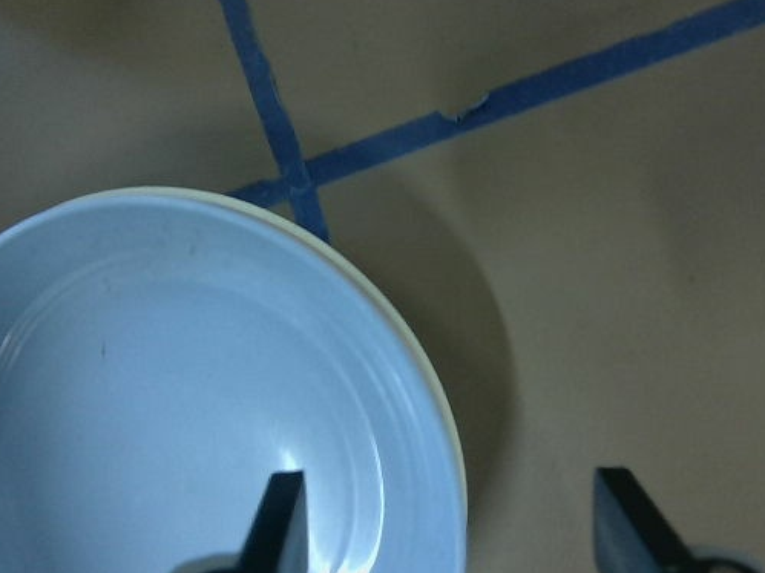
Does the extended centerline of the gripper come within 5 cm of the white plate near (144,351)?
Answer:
no
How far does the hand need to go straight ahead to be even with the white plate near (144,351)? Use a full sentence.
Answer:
The axial distance from the jaws to the white plate near (144,351) is 9.7 cm.
